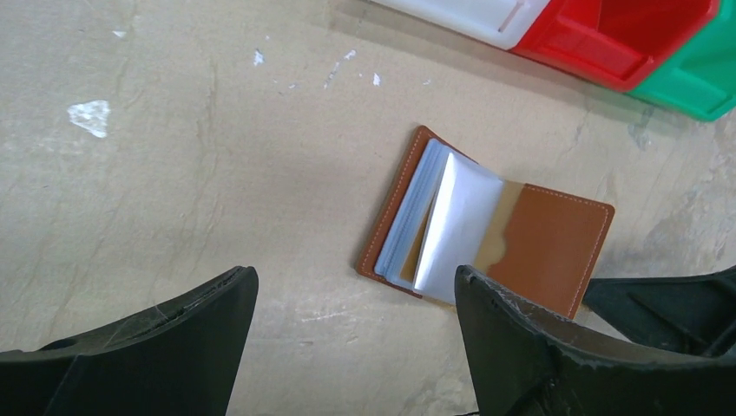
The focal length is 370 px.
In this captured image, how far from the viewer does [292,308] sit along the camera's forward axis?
0.223 meters

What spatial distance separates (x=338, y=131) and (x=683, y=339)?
0.251 metres

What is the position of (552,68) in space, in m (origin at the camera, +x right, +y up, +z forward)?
(0.141, 0.113, 0.291)

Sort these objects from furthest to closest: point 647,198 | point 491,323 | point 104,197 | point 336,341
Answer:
point 647,198 → point 336,341 → point 104,197 → point 491,323

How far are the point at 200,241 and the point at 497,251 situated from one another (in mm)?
189

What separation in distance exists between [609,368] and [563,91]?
0.299 meters

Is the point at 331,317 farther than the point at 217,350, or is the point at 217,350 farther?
the point at 331,317

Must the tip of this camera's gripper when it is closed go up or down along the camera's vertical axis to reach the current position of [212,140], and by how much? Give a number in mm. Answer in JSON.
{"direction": "up", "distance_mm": 62}

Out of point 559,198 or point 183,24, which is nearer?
point 183,24

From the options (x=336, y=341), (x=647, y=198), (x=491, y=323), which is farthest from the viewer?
(x=647, y=198)

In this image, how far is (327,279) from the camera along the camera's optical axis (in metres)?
0.230

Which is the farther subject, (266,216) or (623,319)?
(623,319)

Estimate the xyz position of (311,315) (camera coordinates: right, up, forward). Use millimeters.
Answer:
(-38, -64, 228)

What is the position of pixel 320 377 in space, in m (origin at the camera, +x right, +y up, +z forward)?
(-0.033, -0.105, 0.234)

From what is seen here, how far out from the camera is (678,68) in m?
0.279

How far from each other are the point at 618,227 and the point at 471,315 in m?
0.293

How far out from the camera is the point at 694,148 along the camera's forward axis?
1.257 ft

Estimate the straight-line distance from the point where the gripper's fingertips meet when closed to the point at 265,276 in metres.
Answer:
0.087

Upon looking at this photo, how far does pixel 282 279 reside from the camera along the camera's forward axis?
219mm

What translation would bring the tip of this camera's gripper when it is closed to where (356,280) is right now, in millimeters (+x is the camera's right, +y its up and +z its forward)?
(-3, -19, 90)

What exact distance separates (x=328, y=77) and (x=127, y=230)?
0.136m

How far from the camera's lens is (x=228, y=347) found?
0.117 m

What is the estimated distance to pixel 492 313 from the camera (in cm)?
10.3

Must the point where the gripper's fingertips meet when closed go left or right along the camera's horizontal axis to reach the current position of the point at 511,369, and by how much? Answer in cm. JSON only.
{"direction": "right", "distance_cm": 4.1}

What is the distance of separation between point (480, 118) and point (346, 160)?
10.7cm

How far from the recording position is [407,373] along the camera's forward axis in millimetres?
261

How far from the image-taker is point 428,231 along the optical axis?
0.803ft
